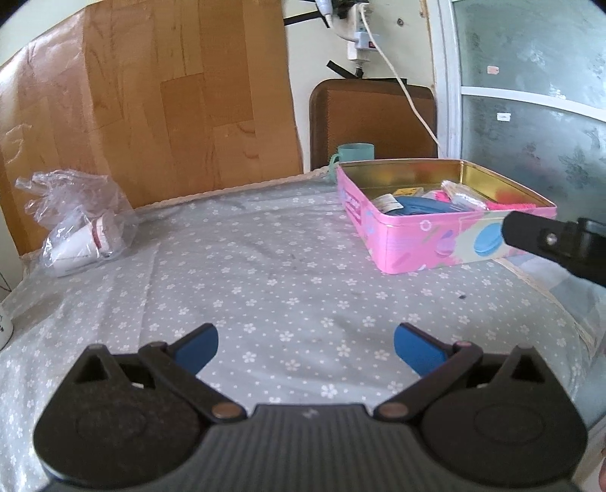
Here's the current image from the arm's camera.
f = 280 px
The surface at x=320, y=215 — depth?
19.2 in
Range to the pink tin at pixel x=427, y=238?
11.5 in
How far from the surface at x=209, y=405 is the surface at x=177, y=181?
22.0 in
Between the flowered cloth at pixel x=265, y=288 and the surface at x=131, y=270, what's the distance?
9.4 in
